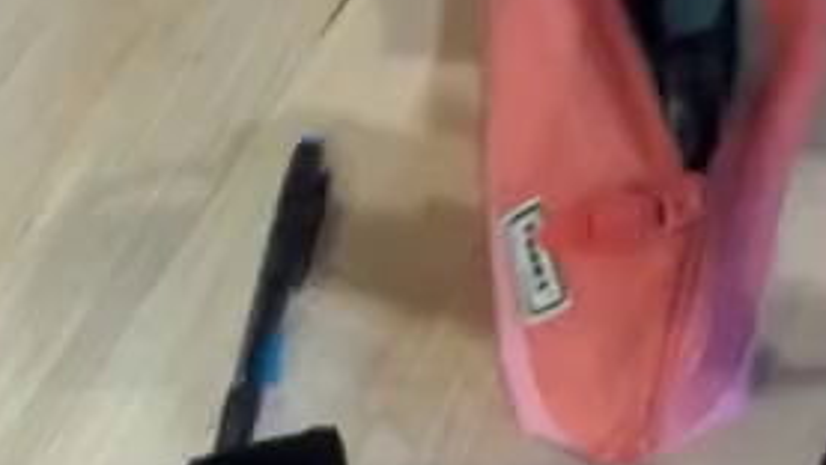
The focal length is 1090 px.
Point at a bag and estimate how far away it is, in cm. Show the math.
Position in the image: (597, 210)
Opposite edges: (485, 155), (806, 122)
Span in the image = sqrt((806 - 485)^2 + (155 - 122)^2) = 323 px
Physical span: about 9.7 cm
Distance = focal length * physical span / span in the image = 1090 * 9.7 / 323 = 32.7 cm
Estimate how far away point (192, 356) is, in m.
0.379
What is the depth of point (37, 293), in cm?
38.5
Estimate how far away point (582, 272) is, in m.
0.325
